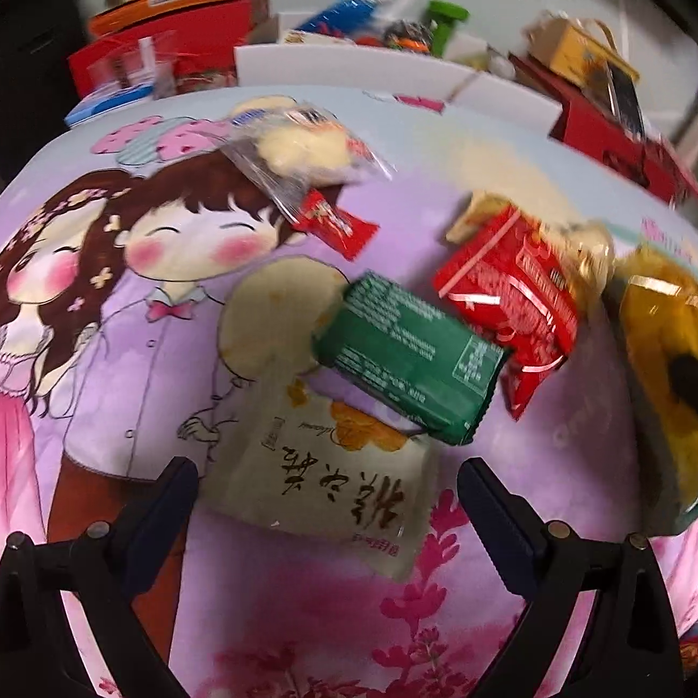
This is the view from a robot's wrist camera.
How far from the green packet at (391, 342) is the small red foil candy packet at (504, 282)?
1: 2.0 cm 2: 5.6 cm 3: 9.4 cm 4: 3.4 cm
2: 5.6 cm
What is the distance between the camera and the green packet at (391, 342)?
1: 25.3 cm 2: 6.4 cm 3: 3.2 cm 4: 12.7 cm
4: 12.7 cm
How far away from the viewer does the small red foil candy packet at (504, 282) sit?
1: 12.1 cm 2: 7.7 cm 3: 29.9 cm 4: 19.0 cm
1: 12.1 cm
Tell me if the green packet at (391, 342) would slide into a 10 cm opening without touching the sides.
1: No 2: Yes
2: Yes
